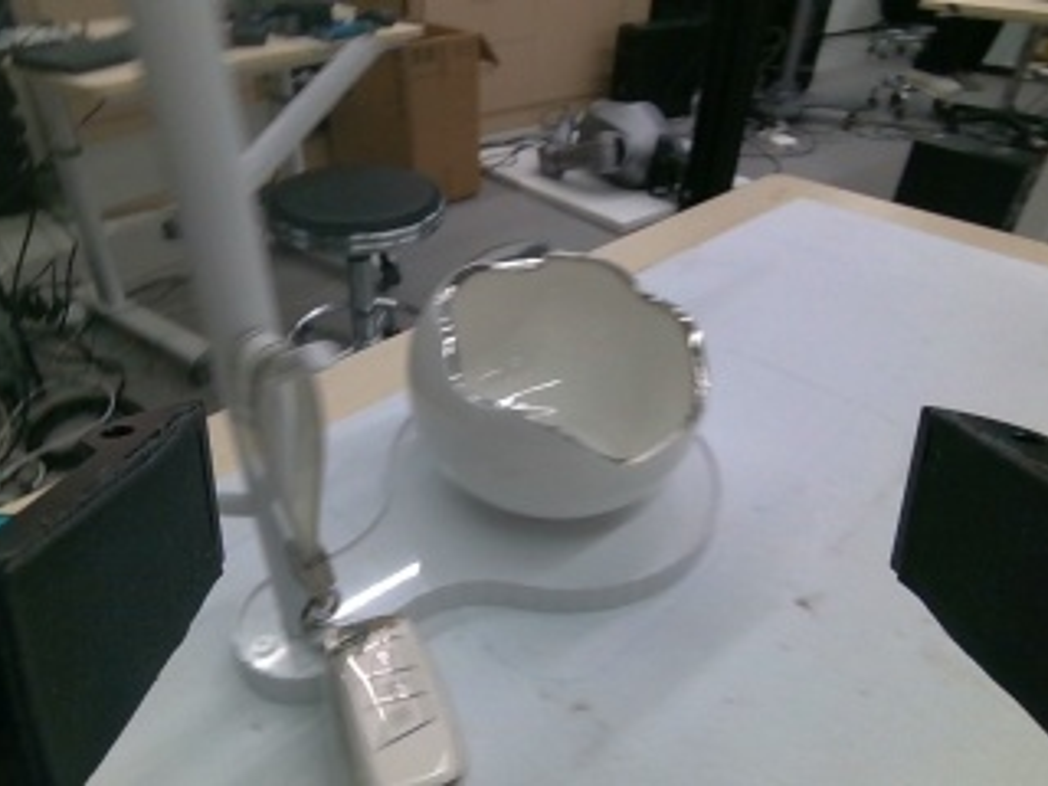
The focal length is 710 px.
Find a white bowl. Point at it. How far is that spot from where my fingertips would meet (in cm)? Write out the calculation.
Where the fingertips would meet: at (545, 440), depth ≈ 11.4 cm
White bowl: at (561, 394), depth ≈ 36.6 cm
Ahead = object depth − fingertip depth = 36.6 − 11.4 = 25.2 cm
Right of the fingertips ≈ 3.0 cm
Down from the fingertips ≈ -0.7 cm
Distance = √(ahead² + right² + down²) = √(25.2² + 3.0² + (-0.7)²) = 25.4 cm
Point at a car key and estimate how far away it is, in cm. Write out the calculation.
Pixel: (394, 709)
Opposite edges: (341, 719), (442, 691)
Size in the image = √((442 − 341)² + (719 − 691)²) = 105 px
True size ≈ 3.4 cm
Distance from the camera = focal length × true size / size in the image = 710 × 3.4 / 105 = 23.0 cm
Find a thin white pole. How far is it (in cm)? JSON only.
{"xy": [204, 230], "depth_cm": 18.1}
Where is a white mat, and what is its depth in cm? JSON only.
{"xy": [843, 542], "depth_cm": 34.2}
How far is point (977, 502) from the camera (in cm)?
8.0
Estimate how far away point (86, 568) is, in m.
0.064
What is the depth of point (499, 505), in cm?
30.9
